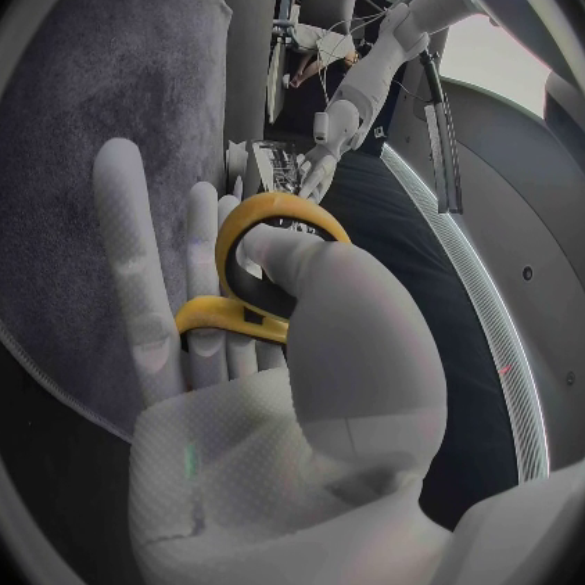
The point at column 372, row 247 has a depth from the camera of 47.2 inches.
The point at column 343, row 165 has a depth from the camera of 68.9 inches.
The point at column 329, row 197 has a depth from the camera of 54.8 inches.
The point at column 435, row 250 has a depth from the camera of 53.0 inches.
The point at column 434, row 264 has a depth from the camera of 49.1 inches.
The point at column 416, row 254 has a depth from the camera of 49.8 inches.
